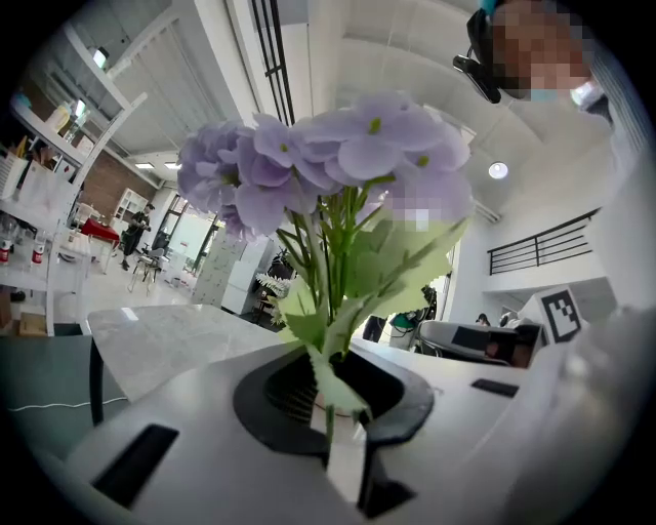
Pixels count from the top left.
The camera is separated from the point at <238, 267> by 9.4ft.
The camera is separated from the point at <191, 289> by 9.9ft.
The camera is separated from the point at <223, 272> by 9.6ft.
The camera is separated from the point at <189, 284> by 10.1ft.
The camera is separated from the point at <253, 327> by 2.3ft.
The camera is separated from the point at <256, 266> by 9.4ft.
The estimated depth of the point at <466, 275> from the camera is 10.7ft.
